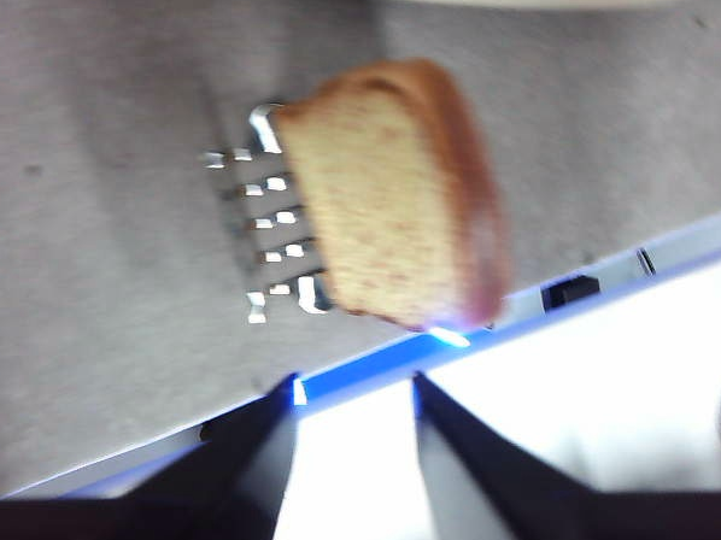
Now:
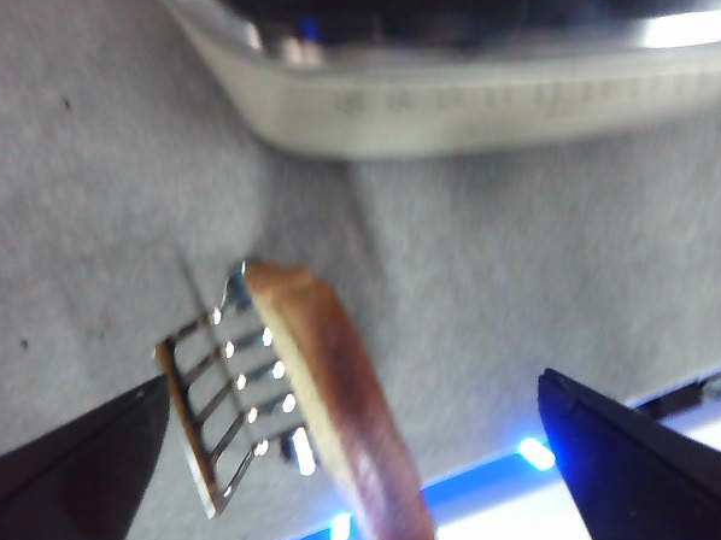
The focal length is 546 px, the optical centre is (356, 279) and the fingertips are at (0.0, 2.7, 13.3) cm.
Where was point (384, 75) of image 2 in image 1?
out of view
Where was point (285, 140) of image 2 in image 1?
out of view
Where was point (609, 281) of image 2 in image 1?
[598, 150]
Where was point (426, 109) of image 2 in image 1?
out of view
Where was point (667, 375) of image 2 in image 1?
[634, 238]
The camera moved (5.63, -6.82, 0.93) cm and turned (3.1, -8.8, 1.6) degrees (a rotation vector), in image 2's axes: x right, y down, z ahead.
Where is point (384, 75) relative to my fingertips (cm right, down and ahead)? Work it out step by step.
Match in image 1: out of view, so can't triangulate
Depth by eye ≈ 11.5 cm
Right of the camera = (x - centre x) * depth / focal length = (384 - 356) * 11.5 / 546 = 0.6 cm
Down from the camera = (y - centre y) * depth / focal length = (75 - 279) * 11.5 / 546 = -4.3 cm
Offset = (right, down, depth) - fingertips = (0.6, -4.3, 11.5) - (0.0, 2.7, 13.3) = (0.6, -7.0, -1.8) cm
Between the fingers? no
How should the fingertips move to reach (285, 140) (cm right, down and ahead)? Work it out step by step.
Match in image 1: out of view, so can't triangulate
Depth by eye ≈ 23.7 cm
Right of the camera = (x - centre x) * depth / focal length = (285 - 356) * 23.7 / 546 = -3.1 cm
Down from the camera = (y - centre y) * depth / focal length = (140 - 279) * 23.7 / 546 = -6.0 cm
Offset = (right, down, depth) - fingertips = (-3.1, -6.0, 23.7) - (0.0, 2.7, 13.3) = (-3.1, -8.7, 10.4) cm
Between the fingers? no
